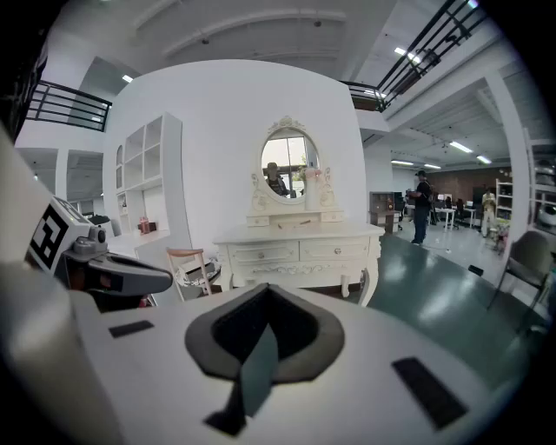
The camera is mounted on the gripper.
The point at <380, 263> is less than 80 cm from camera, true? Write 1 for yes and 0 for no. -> 0
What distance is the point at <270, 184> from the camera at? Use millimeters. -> 1030 mm
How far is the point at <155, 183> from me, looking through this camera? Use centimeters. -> 101 cm
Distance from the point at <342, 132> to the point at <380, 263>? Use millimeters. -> 1965 mm
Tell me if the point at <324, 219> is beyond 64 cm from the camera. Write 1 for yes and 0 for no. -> 1
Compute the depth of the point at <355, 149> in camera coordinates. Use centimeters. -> 90 cm
